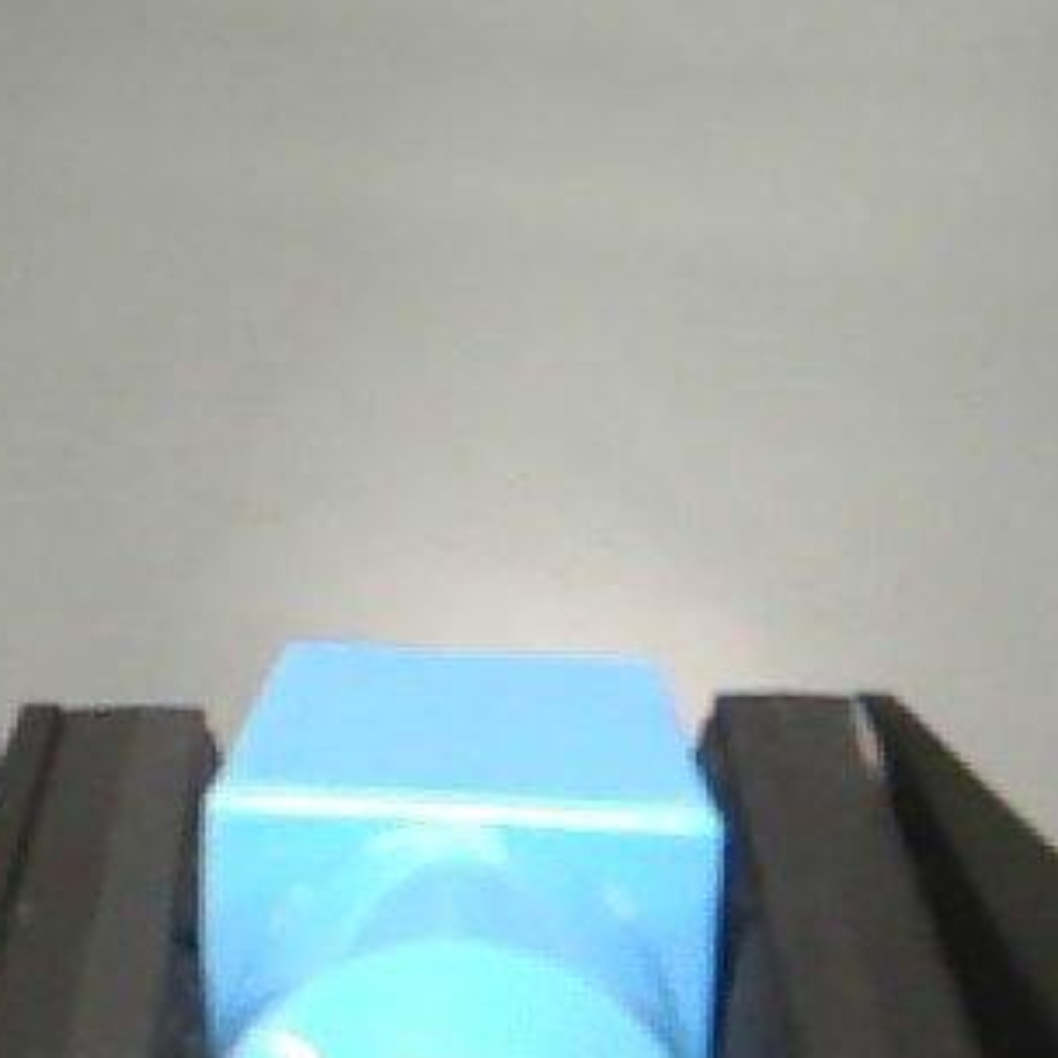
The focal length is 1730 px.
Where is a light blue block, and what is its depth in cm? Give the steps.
Pixel: (454, 837)
Edges: (200, 948), (718, 948)
Size in the image = 718 - 200 = 518 px
Physical size ≈ 3.3 cm
Distance = focal length * physical size / size in the image = 1730 * 3.3 / 518 = 11.0 cm
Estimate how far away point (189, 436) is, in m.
1.578
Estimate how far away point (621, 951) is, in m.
0.104
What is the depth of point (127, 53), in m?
1.972
